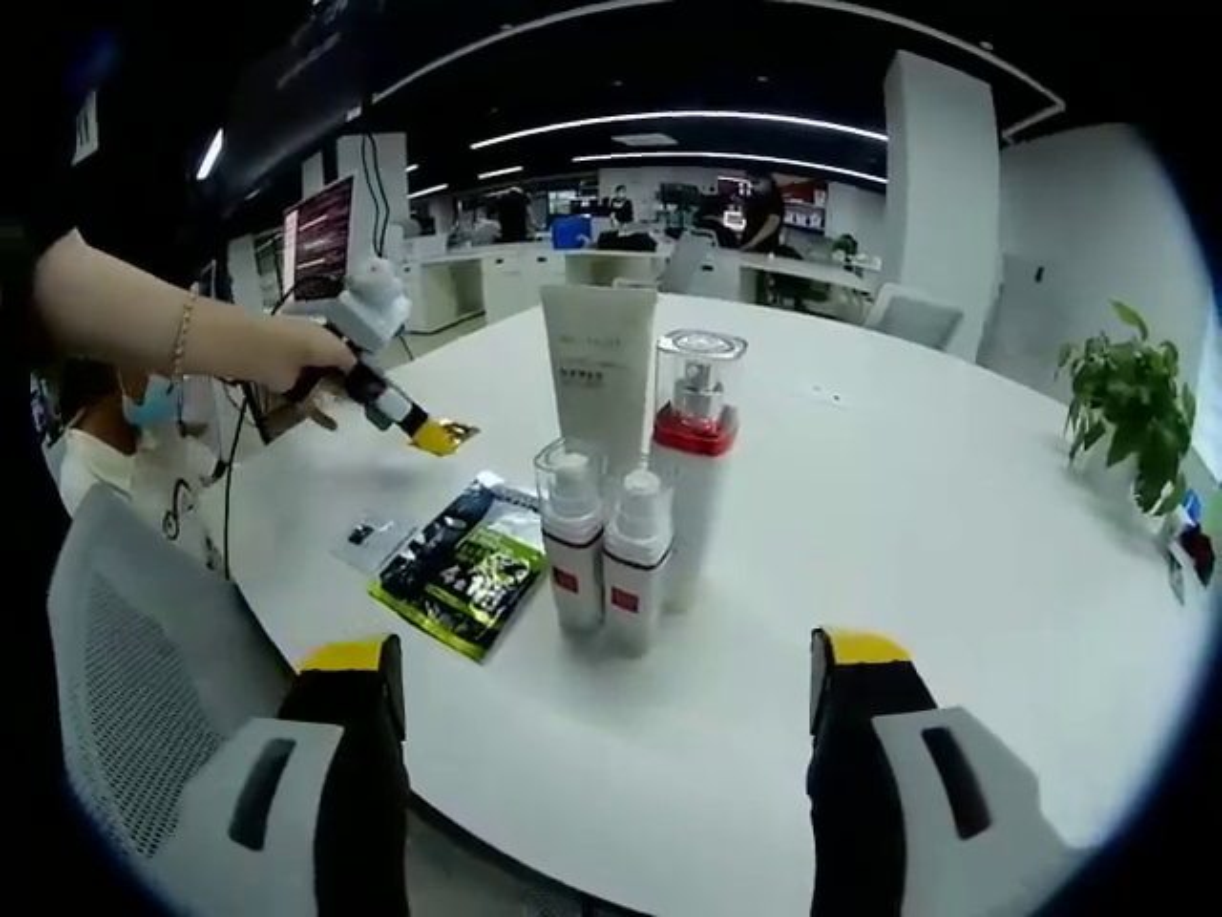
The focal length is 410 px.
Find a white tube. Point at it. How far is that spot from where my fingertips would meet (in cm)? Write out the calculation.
Where the fingertips would meet: pixel (639, 625), depth ≈ 12.8 cm
White tube: pixel (600, 325), depth ≈ 18.8 cm
Ahead = object depth - fingertip depth = 18.8 - 12.8 = 6.0 cm
Right of the fingertips ≈ -1.4 cm
Down from the fingertips ≈ -12.0 cm
Straight-line distance = sqrt(ahead^2 + right^2 + down^2) = sqrt(6.0^2 + (-1.4)^2 + (-12.0)^2) = 13.5 cm
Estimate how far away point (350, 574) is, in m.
0.270
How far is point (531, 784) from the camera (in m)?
0.154
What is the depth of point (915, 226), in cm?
166.4
